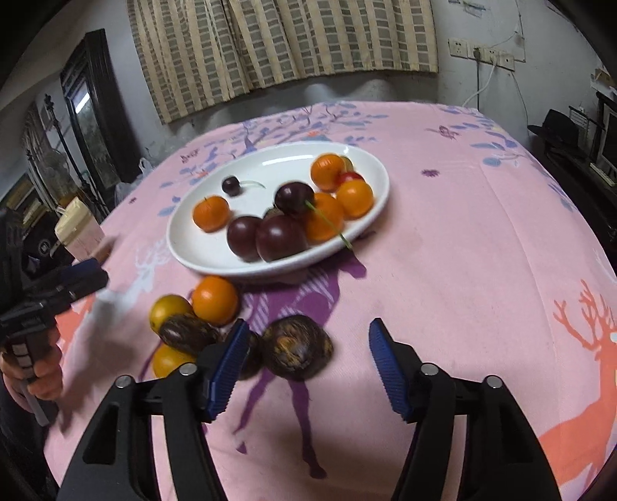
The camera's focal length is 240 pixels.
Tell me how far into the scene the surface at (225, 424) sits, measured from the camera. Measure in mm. Looking through the camera, the surface at (225, 424) is about 125 mm away.
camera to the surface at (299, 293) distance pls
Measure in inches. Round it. The distance from the camera to the surface at (299, 293) is 7 in.
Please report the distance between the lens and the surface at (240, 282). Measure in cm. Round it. Seen from the camera, the surface at (240, 282) lies at a depth of 20 cm.
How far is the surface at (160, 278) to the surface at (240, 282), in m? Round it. The direct distance between the surface at (160, 278) and the surface at (240, 282) works out to 0.12 m.
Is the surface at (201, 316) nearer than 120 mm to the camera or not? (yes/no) no
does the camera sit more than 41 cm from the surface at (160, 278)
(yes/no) no
